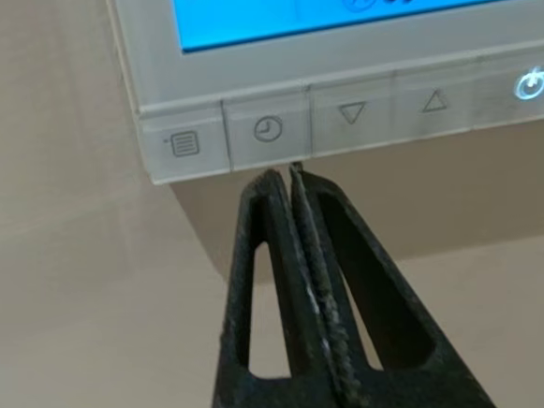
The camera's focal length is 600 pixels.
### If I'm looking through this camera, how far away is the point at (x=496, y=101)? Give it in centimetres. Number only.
11.5

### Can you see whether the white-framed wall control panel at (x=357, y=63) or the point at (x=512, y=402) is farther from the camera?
point at (x=512, y=402)

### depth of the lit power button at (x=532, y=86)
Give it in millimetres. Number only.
115

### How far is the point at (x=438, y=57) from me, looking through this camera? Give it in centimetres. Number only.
10.9

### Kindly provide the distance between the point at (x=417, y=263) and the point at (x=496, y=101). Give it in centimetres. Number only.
5.5

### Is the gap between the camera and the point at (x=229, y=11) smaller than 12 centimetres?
yes

